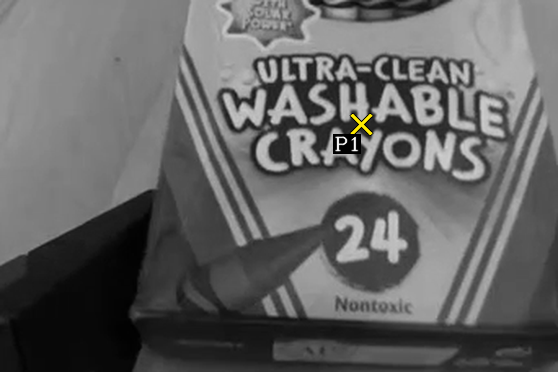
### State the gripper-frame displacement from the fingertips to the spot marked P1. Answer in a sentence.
Seen from the gripper's frame, the fingertips reach the spot marked P1 by moving 0.001 m to the right, 0.021 m up and 0.006 m back.

